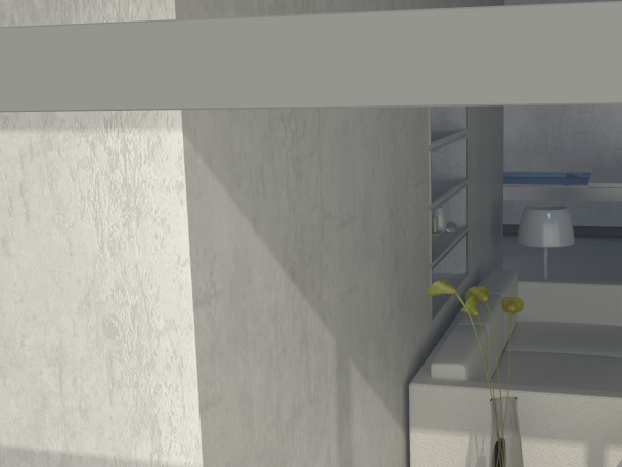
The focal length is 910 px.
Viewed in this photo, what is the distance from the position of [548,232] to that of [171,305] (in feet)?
12.8

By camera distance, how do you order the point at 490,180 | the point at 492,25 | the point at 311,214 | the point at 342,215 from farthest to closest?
the point at 490,180, the point at 342,215, the point at 311,214, the point at 492,25

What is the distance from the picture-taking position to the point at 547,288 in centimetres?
494

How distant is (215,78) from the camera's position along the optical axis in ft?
1.68

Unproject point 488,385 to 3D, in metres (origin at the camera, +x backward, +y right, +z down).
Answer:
(-3.33, 0.66, 0.57)

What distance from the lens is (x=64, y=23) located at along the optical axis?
68.1 inches

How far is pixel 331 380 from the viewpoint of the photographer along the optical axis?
8.47 ft

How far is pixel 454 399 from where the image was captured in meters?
3.35

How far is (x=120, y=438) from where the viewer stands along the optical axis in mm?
1854

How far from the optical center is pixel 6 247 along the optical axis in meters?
1.86

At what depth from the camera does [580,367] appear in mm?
4141

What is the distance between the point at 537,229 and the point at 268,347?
351 cm

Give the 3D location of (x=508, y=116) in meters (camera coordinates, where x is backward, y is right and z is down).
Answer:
(-9.53, 2.10, -1.24)

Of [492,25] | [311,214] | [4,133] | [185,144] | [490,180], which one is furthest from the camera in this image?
[490,180]

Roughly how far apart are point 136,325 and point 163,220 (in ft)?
0.72

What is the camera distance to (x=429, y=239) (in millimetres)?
3815

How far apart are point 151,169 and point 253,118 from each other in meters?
0.35

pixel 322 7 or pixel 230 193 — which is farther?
pixel 322 7

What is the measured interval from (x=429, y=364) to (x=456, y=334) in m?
0.25

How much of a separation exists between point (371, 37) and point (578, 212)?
9.41 m

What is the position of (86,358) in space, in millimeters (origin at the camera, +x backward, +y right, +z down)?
(-1847, -449, 252)

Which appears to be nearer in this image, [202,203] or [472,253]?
[202,203]

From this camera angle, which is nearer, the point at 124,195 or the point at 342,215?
the point at 124,195
